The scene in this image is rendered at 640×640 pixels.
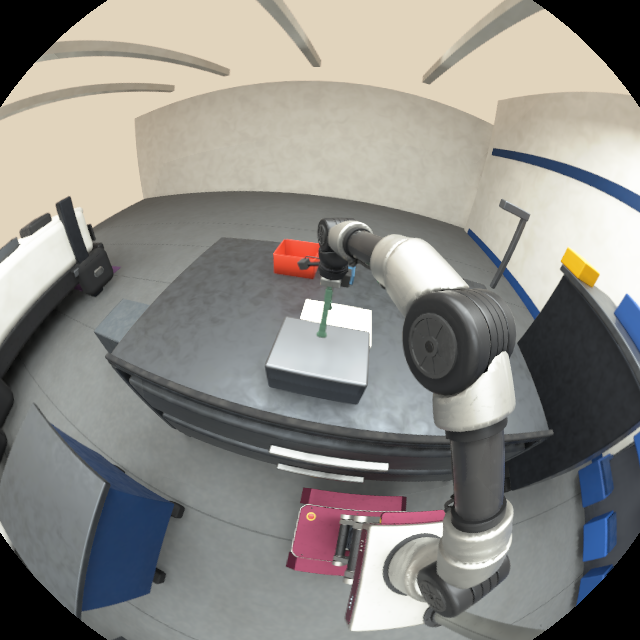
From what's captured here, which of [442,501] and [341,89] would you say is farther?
[341,89]

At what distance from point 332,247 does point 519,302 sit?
14.964ft

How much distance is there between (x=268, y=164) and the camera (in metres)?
5.754

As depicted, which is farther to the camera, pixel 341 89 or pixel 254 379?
pixel 341 89

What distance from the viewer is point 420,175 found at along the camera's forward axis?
5267mm

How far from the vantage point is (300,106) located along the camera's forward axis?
4.425 metres

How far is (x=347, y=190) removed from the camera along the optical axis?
237.32 inches

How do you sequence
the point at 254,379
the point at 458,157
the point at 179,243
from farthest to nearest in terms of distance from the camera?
the point at 458,157 → the point at 179,243 → the point at 254,379

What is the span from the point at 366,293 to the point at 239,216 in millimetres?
4432

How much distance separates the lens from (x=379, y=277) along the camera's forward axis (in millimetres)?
294

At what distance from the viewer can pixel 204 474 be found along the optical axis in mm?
1169

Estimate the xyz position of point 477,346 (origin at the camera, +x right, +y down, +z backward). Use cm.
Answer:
(12.7, 2.1, -15.6)

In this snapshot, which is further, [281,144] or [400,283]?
[281,144]

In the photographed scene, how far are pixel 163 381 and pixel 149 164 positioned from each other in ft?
32.681

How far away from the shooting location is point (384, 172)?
545.1cm

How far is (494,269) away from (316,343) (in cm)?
517.9

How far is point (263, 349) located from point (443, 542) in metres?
0.785

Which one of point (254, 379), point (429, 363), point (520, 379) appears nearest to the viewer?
point (429, 363)

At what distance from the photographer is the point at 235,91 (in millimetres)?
4082

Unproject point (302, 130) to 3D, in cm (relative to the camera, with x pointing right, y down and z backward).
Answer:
(-48.9, -529.0, -493.9)

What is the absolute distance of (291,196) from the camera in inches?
234.64

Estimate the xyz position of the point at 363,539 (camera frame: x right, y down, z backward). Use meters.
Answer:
(0.098, 0.492, -0.347)

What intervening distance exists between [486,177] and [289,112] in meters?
5.727
